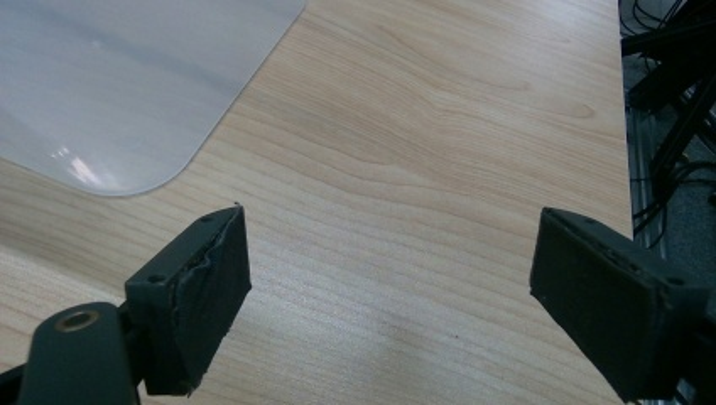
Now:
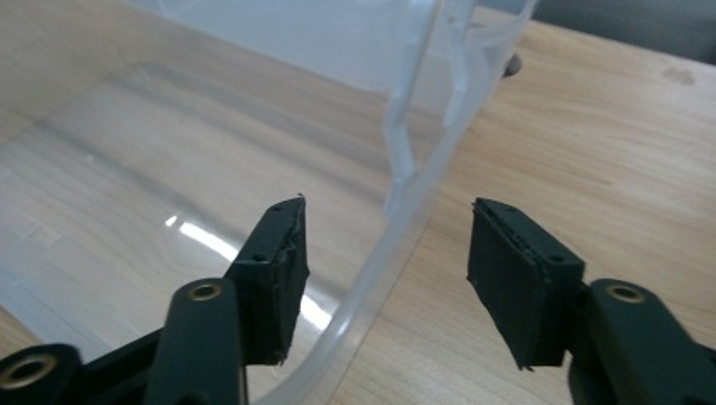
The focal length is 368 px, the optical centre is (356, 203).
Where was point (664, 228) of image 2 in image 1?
[479, 28]
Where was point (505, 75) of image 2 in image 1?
out of view
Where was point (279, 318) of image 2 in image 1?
on the gripper
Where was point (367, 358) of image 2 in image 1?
[159, 131]
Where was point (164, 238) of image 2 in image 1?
out of view
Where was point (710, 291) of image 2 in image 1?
[509, 74]
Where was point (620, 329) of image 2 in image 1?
on the gripper
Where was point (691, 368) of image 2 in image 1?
on the gripper
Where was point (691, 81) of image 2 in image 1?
out of view
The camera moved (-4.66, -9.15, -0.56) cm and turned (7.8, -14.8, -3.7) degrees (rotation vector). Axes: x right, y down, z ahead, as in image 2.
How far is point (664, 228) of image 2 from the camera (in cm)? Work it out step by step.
Same point in image 1: (479, 28)
Lens distortion: small
Without the rotation = (479, 28) rotated by (-7.8, 14.8, 3.7) degrees = (598, 80)
Shift in y = 80 − 228 = -148 px
Pixels from centre = 80 − 203 = -123 px
Depth = (focal length × move down − pixels from centre × move ahead) ÷ shift = (368 × (-9.15) − (-123) × (-0.56)) ÷ (-148) = (-3367.2 − 68.88) ÷ (-148) = -3436.08 ÷ (-148) = 23.2 cm
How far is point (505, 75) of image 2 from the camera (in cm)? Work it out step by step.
Same point in image 1: out of view, so can't triangulate
Estimated depth ≈ 31.7 cm
